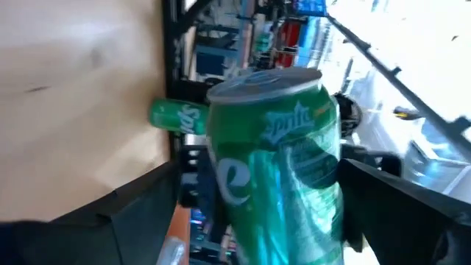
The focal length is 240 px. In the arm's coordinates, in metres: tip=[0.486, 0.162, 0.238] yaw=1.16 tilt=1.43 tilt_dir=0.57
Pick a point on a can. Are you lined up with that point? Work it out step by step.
Can: pixel (274, 171)
Spot straight below the gripper: left of the picture
Gap right in the picture: about -0.007 m (measured in the arm's xy plane; from this camera angle, the point appears right of the landing spot)
Gap up in the picture: about 0.019 m
Picture right, in the arm's axes = (cos(yaw), sin(yaw)) = (cos(1.16), sin(1.16)) = (0.399, 0.917)
Picture up, in the arm's axes = (-sin(yaw), cos(yaw)) = (-0.917, 0.399)
Move = gap right * picture right + gap up * picture up = -0.007 * (0.399, 0.917) + 0.019 * (-0.917, 0.399) = (-0.020, 0.001) m
Target = tip + move = (0.486, 0.162) + (-0.020, 0.001) = (0.466, 0.163) m
Length of the move = sqrt((-0.020)^2 + 0.001^2) = 0.02002 m
Lined up (within 0.02 m)? 0.02002 >= 0.02, so no
